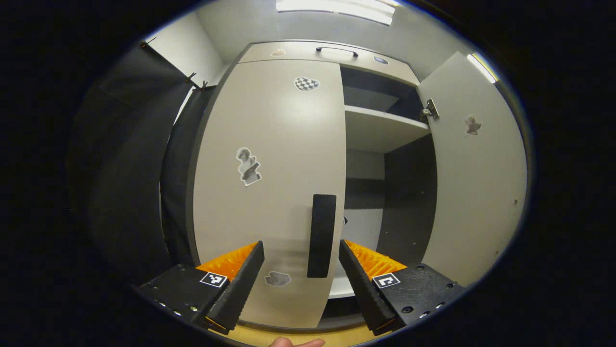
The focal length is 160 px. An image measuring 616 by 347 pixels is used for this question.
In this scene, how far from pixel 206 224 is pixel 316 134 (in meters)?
0.235

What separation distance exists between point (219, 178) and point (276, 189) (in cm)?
9.0

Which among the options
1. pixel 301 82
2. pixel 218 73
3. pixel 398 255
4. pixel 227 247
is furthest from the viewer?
pixel 218 73

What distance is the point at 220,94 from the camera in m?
0.218

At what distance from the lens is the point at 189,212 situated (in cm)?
18.9

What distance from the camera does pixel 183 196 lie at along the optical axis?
1.765 ft

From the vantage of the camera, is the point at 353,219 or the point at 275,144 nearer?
the point at 275,144

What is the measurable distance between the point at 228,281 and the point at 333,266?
186 millimetres

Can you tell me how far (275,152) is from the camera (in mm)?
217

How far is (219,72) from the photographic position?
0.701m

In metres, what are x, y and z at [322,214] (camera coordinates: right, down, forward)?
(0.019, 0.053, 0.179)

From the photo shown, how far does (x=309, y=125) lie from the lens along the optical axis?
0.744ft

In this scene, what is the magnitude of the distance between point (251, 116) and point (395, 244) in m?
0.542

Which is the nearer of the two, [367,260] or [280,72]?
[367,260]

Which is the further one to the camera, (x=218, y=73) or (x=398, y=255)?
(x=218, y=73)

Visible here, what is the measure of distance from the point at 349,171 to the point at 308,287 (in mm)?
419

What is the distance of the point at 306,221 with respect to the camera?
0.687 ft

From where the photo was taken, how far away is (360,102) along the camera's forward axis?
419mm

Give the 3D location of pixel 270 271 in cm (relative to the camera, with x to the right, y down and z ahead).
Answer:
(-5.7, 17.1, 19.5)

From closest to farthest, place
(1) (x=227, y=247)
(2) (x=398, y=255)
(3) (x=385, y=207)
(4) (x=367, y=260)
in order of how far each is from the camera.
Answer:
(4) (x=367, y=260)
(1) (x=227, y=247)
(2) (x=398, y=255)
(3) (x=385, y=207)

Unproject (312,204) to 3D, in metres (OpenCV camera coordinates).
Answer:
(0.007, 0.045, 0.213)

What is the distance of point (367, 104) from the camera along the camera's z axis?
428 millimetres

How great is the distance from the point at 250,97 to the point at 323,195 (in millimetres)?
222
